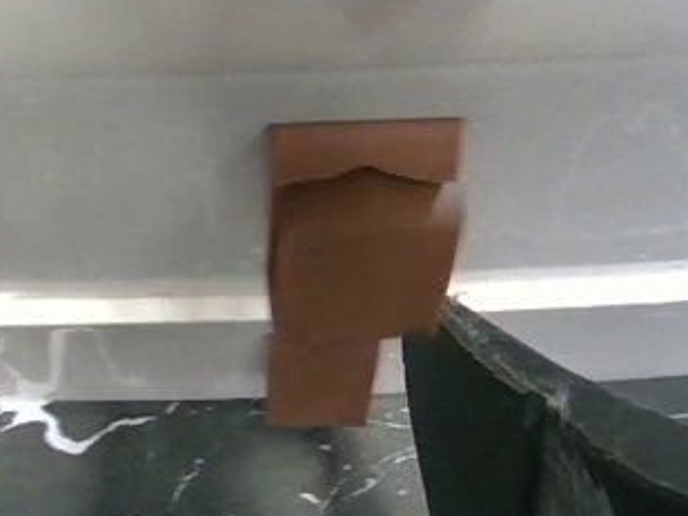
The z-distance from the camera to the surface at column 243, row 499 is 8.8 inches.
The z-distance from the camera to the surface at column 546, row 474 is 3.7 inches.
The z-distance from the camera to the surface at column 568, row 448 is 3.6 inches.
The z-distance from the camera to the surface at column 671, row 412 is 9.4 inches.
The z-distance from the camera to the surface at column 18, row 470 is 8.6 inches.
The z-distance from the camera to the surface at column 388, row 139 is 4.3 inches.
